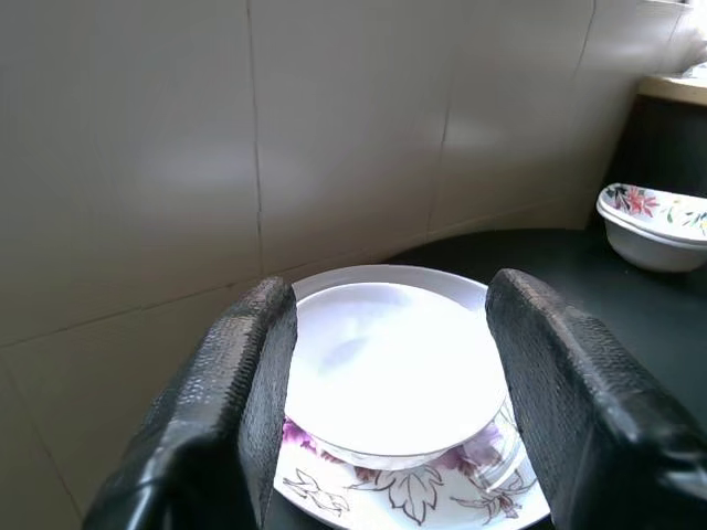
How much farther the white bowl located at <386, 370> is than the floral-patterned plate located at <409, 491> from the camera: 0.063m.
In terms of distance to the camera, between the point at <313, 232> and the point at <542, 452> the larger belongs to the point at <313, 232>.
The distance between the camera and the point at <458, 381> comes out to 0.263m.
In this image, the depth of the point at <309, 235> is roughly 0.393m.
For the point at <254, 308> versus the point at <682, 41>, the deeper object is the point at <682, 41>.
Relative to the camera, the point at <314, 140> sits at a depth of 0.354m.
The straight-line distance between the floral-patterned plate located at <409, 491> and the point at <309, 235> is 0.231m.
